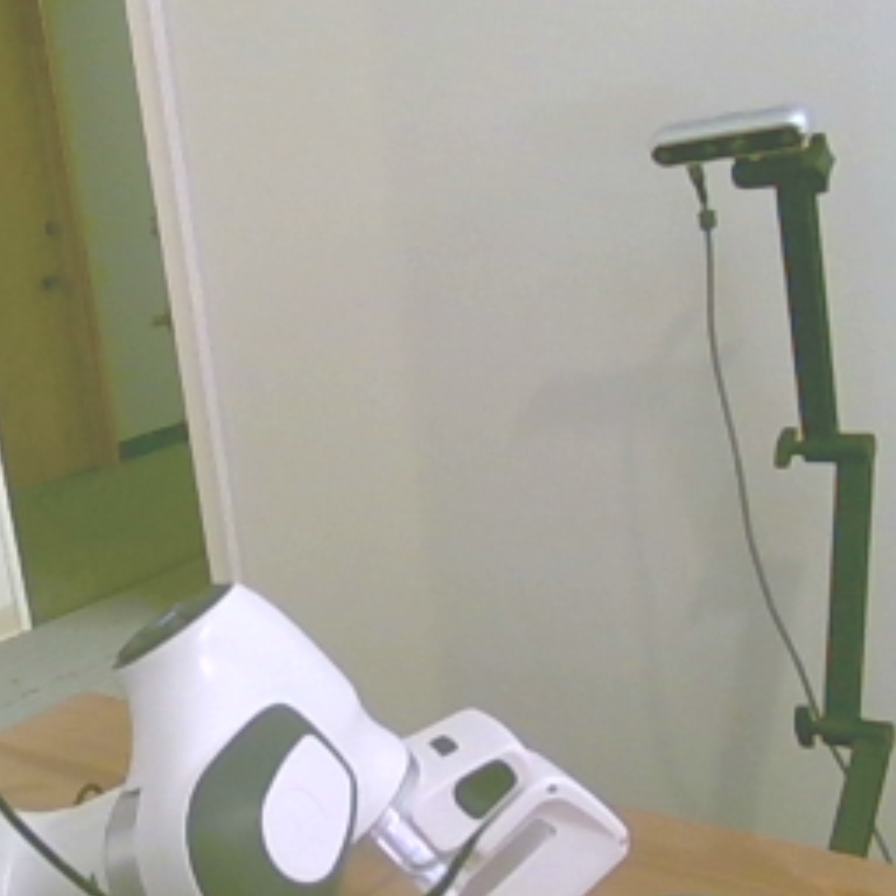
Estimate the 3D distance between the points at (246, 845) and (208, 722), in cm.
6.2
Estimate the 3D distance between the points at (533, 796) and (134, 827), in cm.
21.1
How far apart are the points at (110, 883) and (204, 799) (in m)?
0.056
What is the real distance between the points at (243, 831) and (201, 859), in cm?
2.0
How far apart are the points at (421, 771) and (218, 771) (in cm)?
13.7
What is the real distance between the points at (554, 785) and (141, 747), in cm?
21.2
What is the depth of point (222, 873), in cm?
54.3
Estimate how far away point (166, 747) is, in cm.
58.3
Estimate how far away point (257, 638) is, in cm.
62.1
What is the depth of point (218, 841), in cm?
54.6
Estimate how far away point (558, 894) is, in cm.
69.6
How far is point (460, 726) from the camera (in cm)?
70.4
